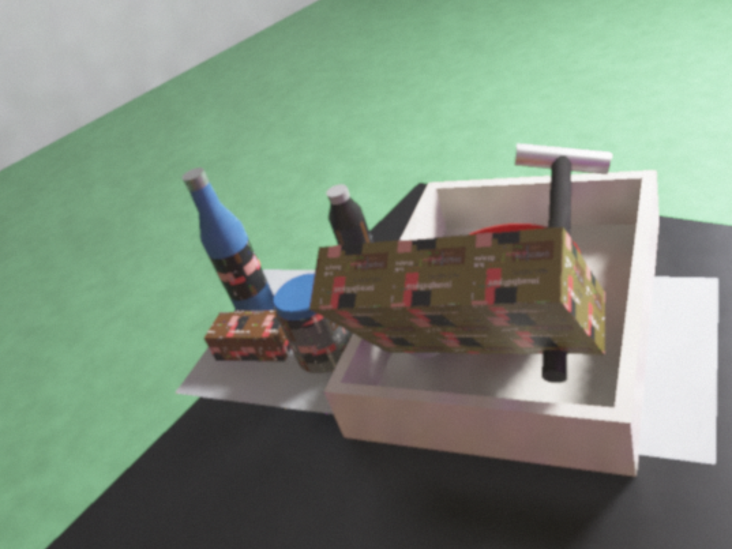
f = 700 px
Prompt: How much further from the camera does pixel (184, 338) appear to be than the jar near (308, 328)?
Response: About 125.0 cm.

Prompt: Could you figure out which of the box near (464, 293) and pixel (440, 153) is farther away?
Response: Pixel (440, 153).

Prompt: Which is the closer of the two, the bottle near (346, 217) or pixel (480, 417)?
Response: Pixel (480, 417).

Prompt: Now find how far the jar near (308, 328) is from pixel (251, 540).
Response: About 23.7 cm.

Prompt: Report the depth value at pixel (251, 540).
Response: About 71.0 cm.

Prompt: Depth-wise, which is further back, pixel (321, 290) or pixel (446, 388)?
Response: Pixel (446, 388).

Prompt: Calculate the distance from the bottle near (346, 217) to pixel (321, 290).
Response: About 31.4 cm.

Prompt: Between the box near (464, 293) and pixel (440, 153), what's the distance?
Response: About 198.9 cm.

